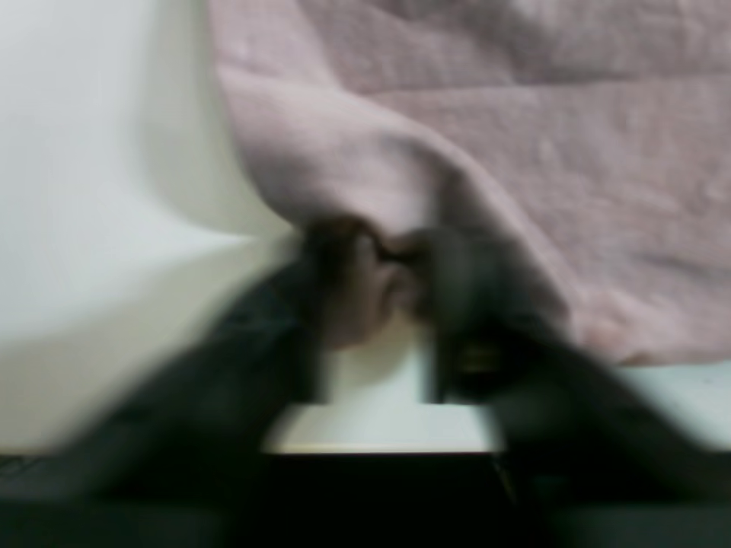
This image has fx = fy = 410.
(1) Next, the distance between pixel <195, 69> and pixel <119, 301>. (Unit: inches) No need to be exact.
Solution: A string stretched from pixel <195, 69> to pixel <119, 301> would measure 3 inches.
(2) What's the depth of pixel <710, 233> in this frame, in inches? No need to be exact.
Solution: Pixel <710, 233> is at a depth of 4 inches.
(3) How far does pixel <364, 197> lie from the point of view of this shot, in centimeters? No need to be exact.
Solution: The distance between the lens and pixel <364, 197> is 11 centimeters.
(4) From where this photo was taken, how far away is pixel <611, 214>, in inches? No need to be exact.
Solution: Pixel <611, 214> lies at roughly 4 inches from the camera.
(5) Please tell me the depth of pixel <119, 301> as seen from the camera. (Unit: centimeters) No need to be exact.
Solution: The camera sees pixel <119, 301> at a depth of 13 centimeters.
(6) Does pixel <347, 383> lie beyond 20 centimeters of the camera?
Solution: No.
